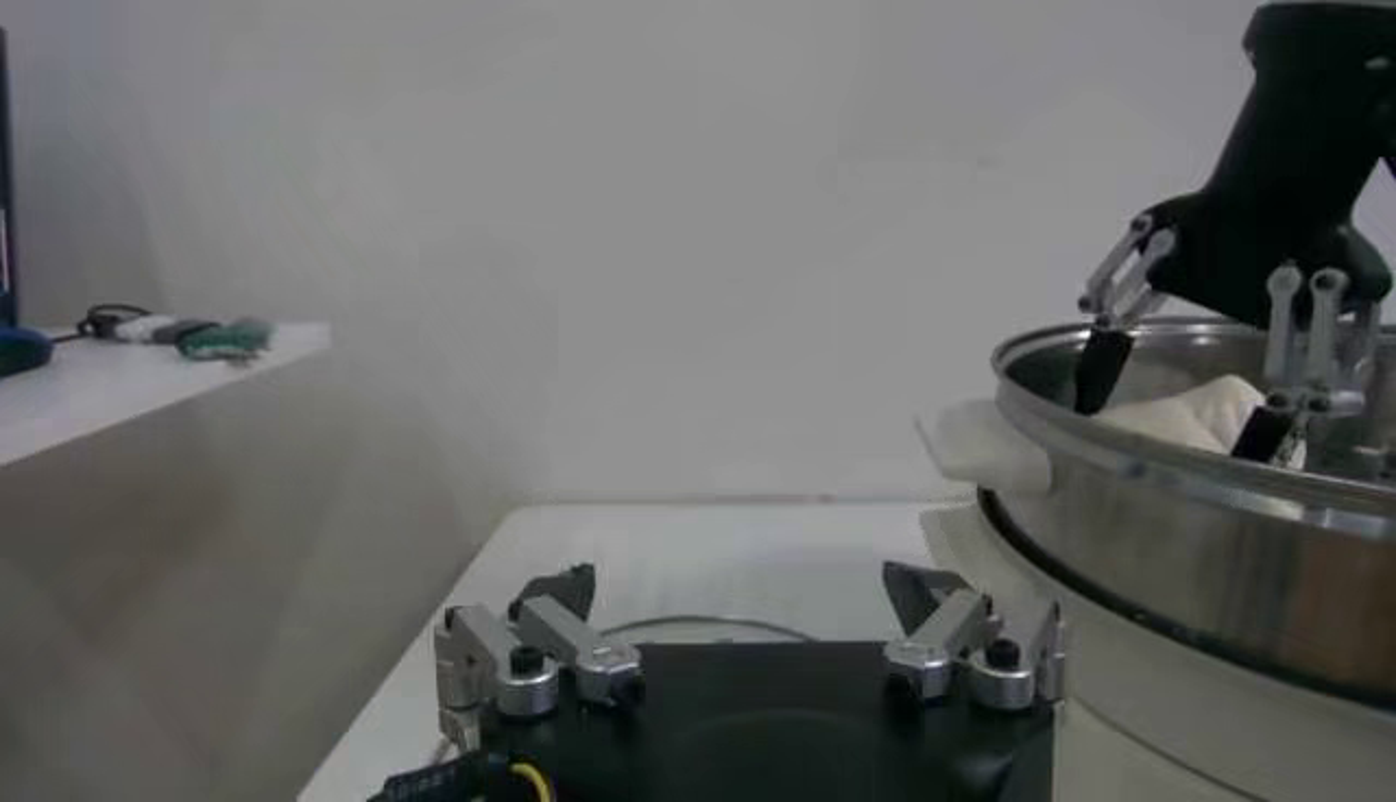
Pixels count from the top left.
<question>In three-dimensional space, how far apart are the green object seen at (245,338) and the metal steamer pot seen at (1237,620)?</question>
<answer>About 59.2 cm.</answer>
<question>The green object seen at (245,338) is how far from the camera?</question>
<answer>About 51.2 cm.</answer>
